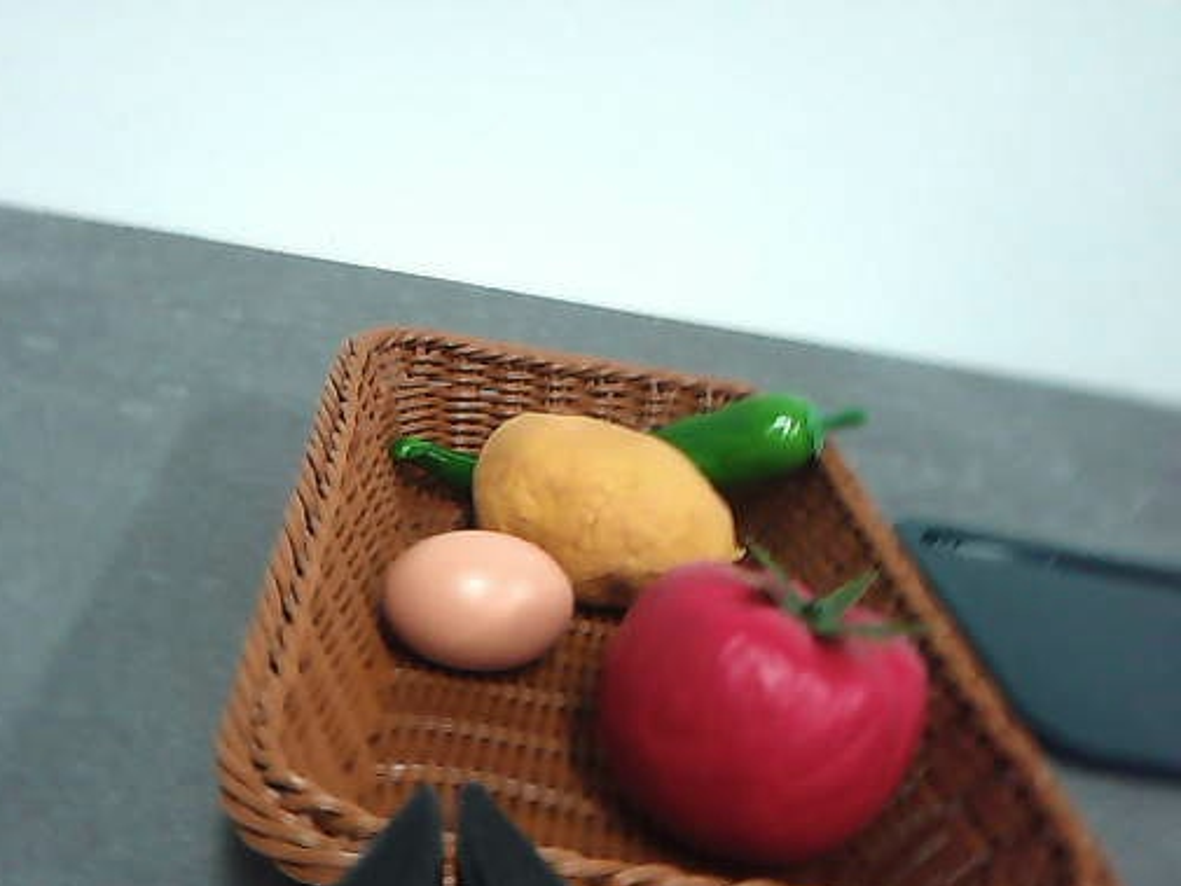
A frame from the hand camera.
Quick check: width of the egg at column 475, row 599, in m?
That'd be about 0.060 m.
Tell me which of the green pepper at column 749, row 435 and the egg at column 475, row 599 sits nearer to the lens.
Should be the egg.
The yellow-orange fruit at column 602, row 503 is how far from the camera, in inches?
I'd estimate 13.6 in.
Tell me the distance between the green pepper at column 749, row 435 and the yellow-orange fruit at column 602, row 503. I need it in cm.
roughly 8.7 cm
